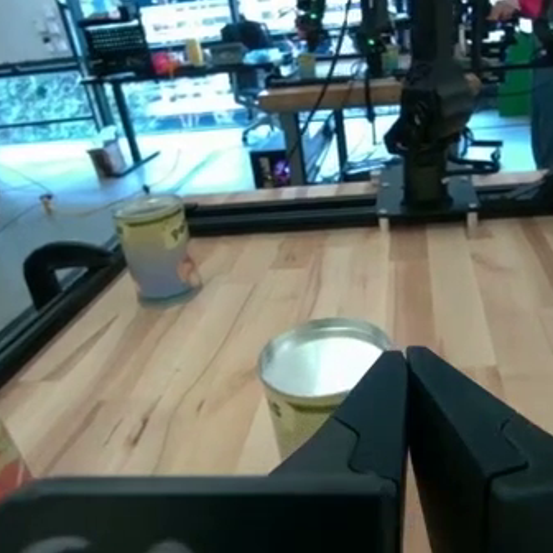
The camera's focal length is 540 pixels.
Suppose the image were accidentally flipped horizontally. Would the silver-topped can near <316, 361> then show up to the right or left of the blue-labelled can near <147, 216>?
Left.
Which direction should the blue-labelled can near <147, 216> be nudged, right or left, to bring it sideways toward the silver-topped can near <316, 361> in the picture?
Right.
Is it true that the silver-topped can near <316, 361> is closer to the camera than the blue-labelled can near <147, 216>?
Yes.
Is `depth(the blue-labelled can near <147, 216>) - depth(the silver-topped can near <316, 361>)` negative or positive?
Positive.
